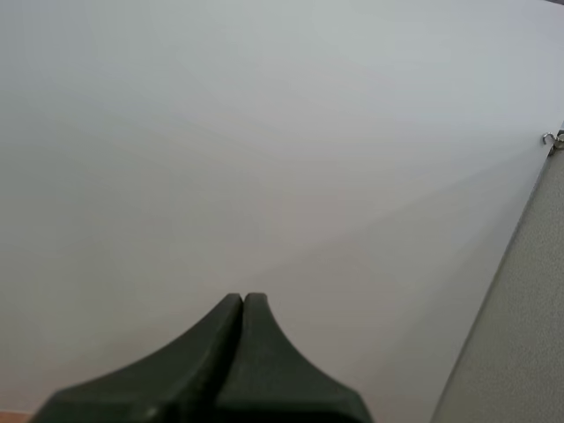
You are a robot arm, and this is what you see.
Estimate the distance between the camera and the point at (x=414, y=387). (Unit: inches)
about 24.4 inches
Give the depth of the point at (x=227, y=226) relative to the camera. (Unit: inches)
about 19.3 inches
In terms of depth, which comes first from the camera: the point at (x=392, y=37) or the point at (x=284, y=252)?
the point at (x=392, y=37)
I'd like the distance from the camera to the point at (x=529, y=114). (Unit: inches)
about 17.7 inches
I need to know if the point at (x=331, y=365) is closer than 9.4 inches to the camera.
no
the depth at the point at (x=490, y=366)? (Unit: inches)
about 20.9 inches
